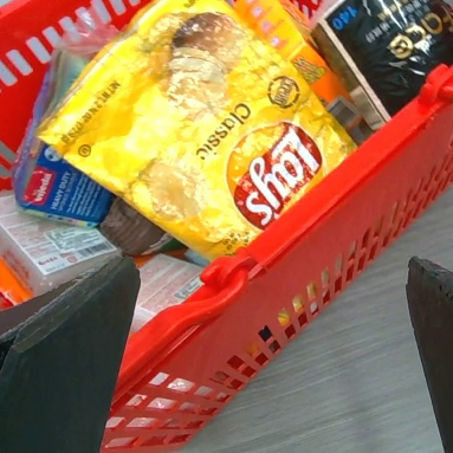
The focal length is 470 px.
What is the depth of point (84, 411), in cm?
10.9
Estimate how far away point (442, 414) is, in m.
0.12
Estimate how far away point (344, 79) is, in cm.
36.1
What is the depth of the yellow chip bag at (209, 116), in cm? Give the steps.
Actual size ~ 15.5 cm
Endpoints: (124, 199), (276, 52)
Size in pixels = sqrt((276 - 124)**2 + (199 - 52)**2) = 211 px
Depth = focal length * actual size / size in pixels = 470 * 15.5 / 211 = 34.5 cm
